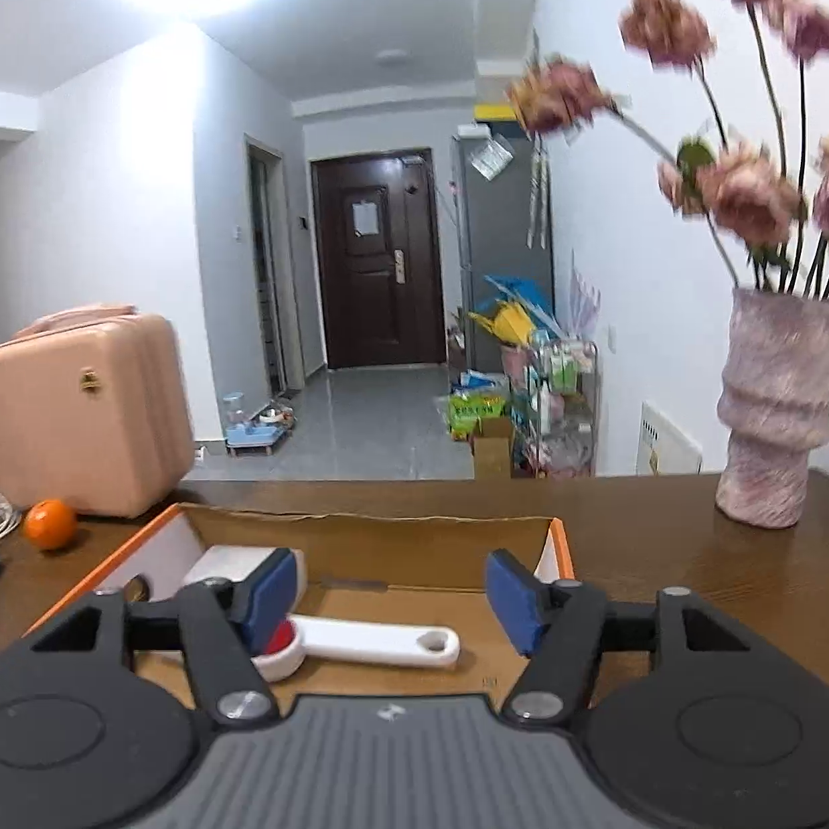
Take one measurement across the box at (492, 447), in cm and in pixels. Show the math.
Real size ≈ 17.7 cm
Edge pixels: (471, 448), (512, 447)
Size in the image = sqrt((512 - 471)^2 + (448 - 447)^2) = 41 px
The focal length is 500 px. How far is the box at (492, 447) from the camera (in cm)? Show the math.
Depth = focal length * real size / size in the image = 500 * 17.7 / 41 = 215.9 cm
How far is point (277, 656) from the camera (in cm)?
29.8
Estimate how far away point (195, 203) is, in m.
2.421
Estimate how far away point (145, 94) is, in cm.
215.9
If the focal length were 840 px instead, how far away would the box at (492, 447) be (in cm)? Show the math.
Depth = focal length * real size / size in the image = 840 * 17.7 / 41 = 362.6 cm
